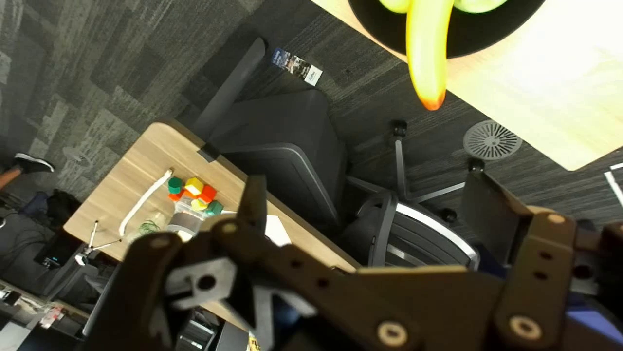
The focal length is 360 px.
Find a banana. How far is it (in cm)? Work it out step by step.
Pixel: (431, 33)
Edges: (406, 52), (445, 55)
Span in pixels = sqrt((445 - 406)**2 + (55 - 52)**2) = 39 px
Real span ~ 3.4 cm
Depth = focal length * real span / span in pixels = 360 * 3.4 / 39 = 31.4 cm
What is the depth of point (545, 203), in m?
1.678
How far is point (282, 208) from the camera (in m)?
1.084
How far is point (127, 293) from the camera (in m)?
0.083
